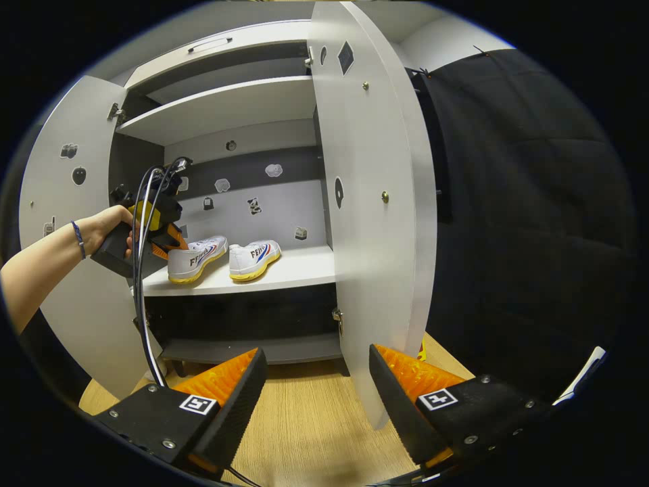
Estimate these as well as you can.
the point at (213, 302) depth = 68.2 cm
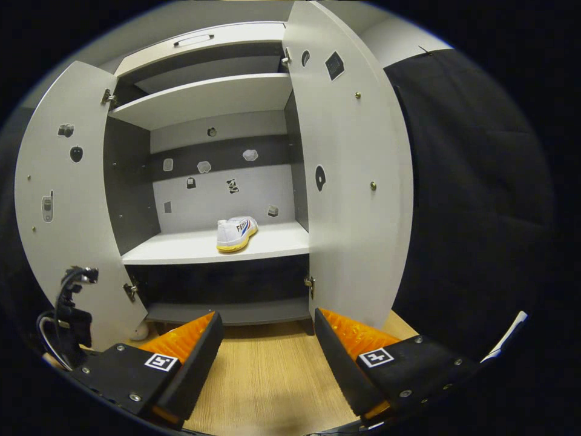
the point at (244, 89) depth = 39.2 cm
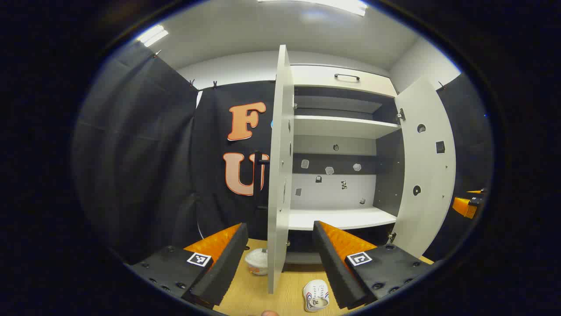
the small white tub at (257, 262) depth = 45.7 cm
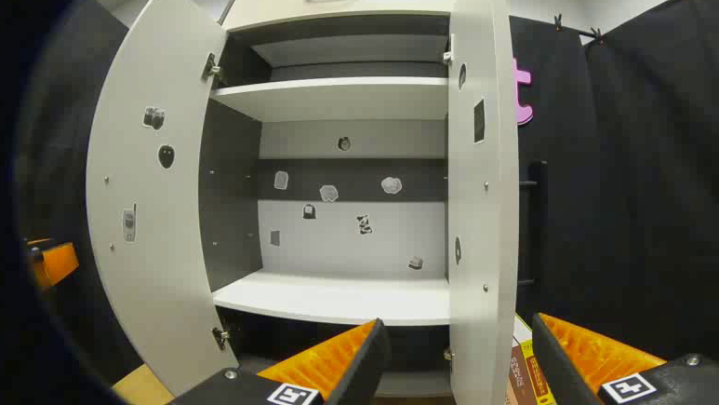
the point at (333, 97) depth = 55.0 cm
